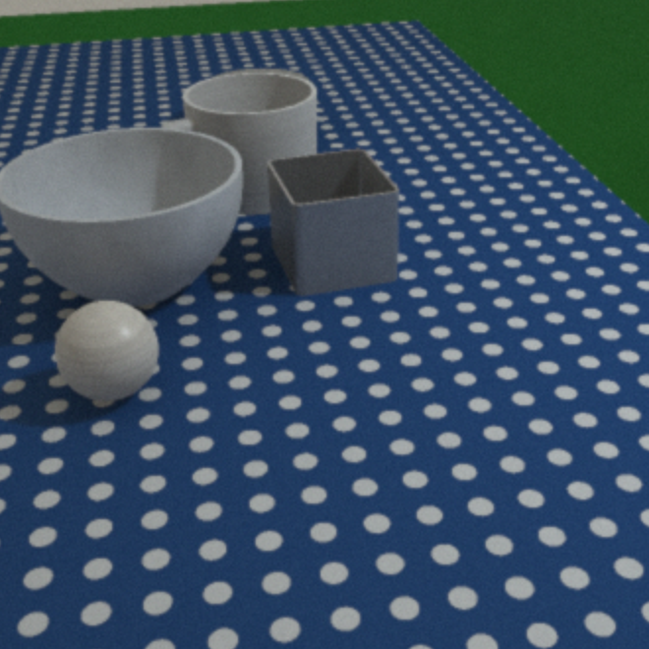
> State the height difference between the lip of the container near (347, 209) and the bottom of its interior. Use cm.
Roughly 5 cm
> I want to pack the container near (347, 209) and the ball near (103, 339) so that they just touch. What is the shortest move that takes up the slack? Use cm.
Roughly 9 cm
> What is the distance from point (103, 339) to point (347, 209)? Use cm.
Roughly 14 cm
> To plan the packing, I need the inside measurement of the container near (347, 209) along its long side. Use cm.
Roughly 6 cm
